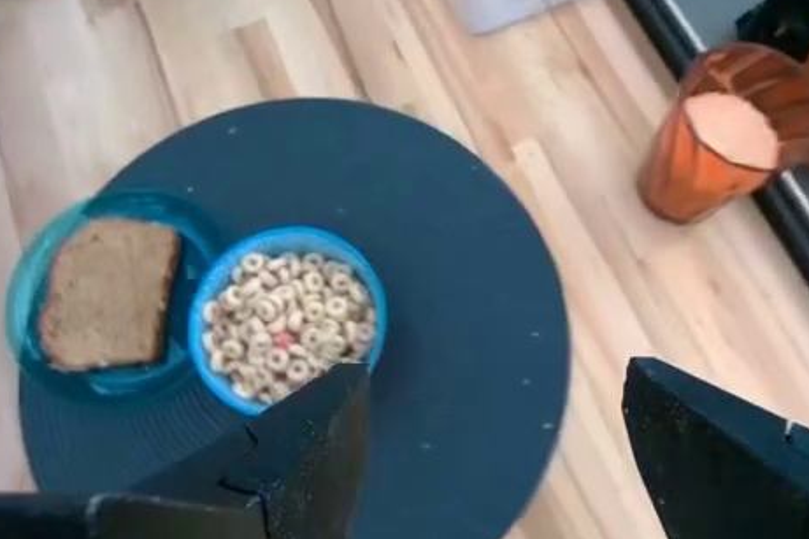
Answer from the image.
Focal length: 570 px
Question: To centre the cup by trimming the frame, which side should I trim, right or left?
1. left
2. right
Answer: 1

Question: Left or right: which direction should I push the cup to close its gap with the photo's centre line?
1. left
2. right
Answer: 1

